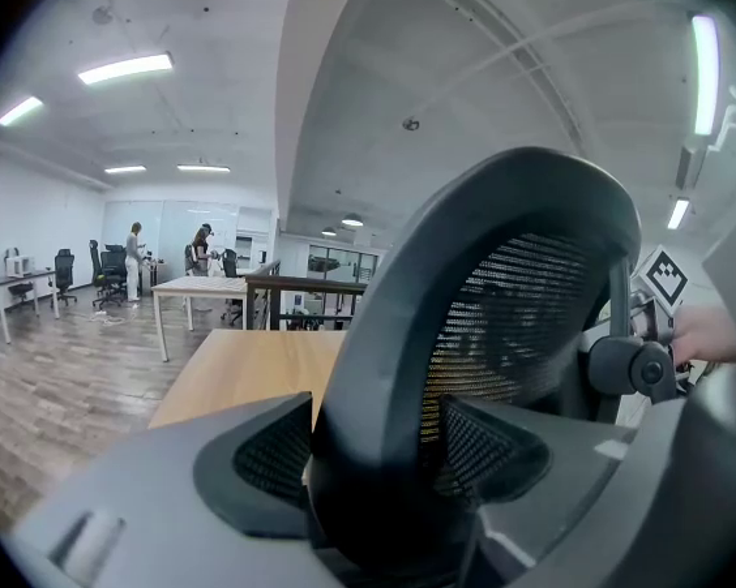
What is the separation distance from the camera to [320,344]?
0.926 metres

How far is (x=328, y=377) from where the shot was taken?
65.9cm

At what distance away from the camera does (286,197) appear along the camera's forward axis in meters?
3.202

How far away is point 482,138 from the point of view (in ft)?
7.993

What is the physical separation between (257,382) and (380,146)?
13.680 ft

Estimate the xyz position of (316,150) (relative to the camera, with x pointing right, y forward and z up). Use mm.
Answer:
(-1090, 3533, 2967)

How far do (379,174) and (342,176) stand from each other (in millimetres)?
953

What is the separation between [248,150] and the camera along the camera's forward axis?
3.677 m

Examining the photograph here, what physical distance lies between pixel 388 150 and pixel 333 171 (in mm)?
1597

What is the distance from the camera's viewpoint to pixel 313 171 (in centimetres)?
441.1

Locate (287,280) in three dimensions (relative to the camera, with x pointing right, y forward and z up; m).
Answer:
(-0.496, 1.179, 0.082)

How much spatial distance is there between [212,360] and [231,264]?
2.575 m

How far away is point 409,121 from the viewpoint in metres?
1.884

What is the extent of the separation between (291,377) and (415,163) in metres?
4.462

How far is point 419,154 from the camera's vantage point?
3315 mm

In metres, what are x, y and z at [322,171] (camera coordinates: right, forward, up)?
(-1.133, 4.408, 3.032)

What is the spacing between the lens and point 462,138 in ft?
8.488
